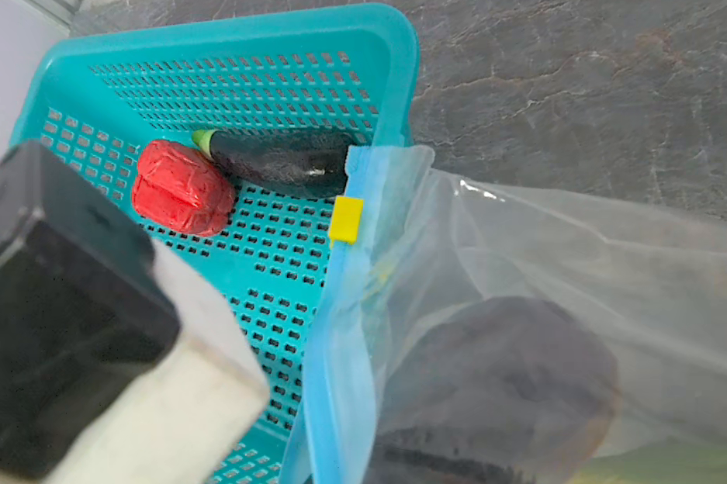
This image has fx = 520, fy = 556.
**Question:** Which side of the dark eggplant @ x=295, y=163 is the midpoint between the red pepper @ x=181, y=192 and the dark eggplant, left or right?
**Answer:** left

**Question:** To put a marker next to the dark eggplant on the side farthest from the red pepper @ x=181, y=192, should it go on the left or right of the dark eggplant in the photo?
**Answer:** right

